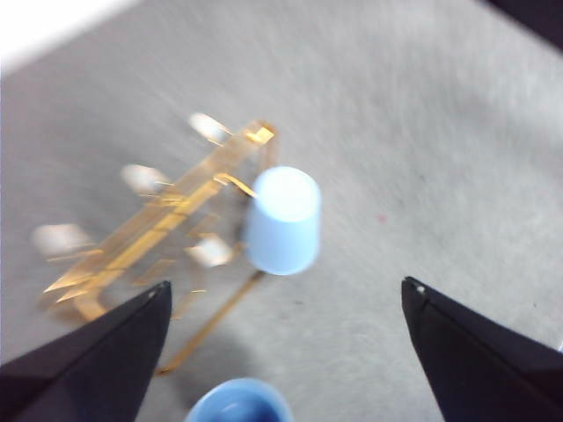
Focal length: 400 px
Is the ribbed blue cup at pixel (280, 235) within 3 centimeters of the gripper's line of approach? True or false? False.
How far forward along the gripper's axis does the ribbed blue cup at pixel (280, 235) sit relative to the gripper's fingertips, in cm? 21.8 centimeters.
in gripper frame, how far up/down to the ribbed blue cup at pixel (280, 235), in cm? 7.6 centimeters down.
